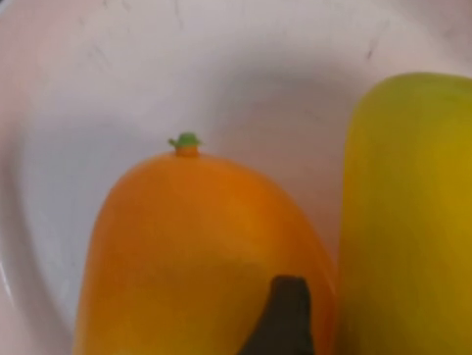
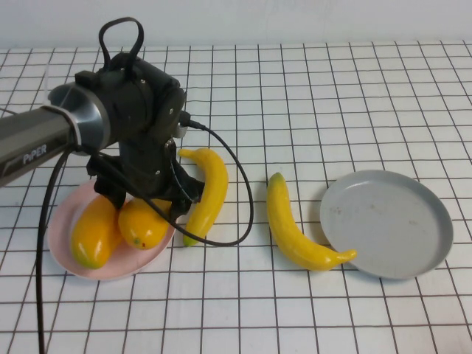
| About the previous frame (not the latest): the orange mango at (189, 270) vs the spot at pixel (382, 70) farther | The spot at pixel (382, 70). |
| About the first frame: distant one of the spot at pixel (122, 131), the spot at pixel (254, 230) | The spot at pixel (122, 131). |
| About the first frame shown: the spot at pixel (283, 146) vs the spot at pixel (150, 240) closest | The spot at pixel (150, 240). |
